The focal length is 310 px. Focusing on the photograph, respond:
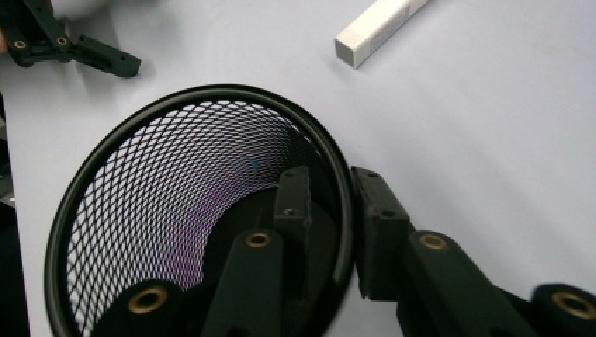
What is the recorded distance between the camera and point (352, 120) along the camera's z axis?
20.0cm

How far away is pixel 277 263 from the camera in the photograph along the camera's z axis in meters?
0.06

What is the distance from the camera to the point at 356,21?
20.4cm

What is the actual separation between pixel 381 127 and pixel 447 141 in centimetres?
4.0

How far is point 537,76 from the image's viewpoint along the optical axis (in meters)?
0.19

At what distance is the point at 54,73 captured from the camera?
270 mm

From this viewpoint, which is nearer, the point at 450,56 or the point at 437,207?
the point at 437,207

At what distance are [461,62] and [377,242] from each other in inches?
7.12

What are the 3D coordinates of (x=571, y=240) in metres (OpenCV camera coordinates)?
(0.139, 0.037, 0.154)

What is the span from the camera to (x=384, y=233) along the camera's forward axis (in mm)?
72

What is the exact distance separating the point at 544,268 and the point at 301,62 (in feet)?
0.63

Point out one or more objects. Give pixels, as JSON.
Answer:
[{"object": "cup", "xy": [190, 211]}]

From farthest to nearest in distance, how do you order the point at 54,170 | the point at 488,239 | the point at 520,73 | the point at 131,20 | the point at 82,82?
the point at 131,20
the point at 82,82
the point at 54,170
the point at 520,73
the point at 488,239

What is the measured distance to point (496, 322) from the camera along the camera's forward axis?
0.152 feet

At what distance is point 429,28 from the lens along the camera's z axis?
8.52 inches

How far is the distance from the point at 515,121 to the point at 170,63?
0.822 feet

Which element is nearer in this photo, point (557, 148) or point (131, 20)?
point (557, 148)

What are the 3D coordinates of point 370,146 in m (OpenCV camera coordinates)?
(0.046, -0.013, 0.191)
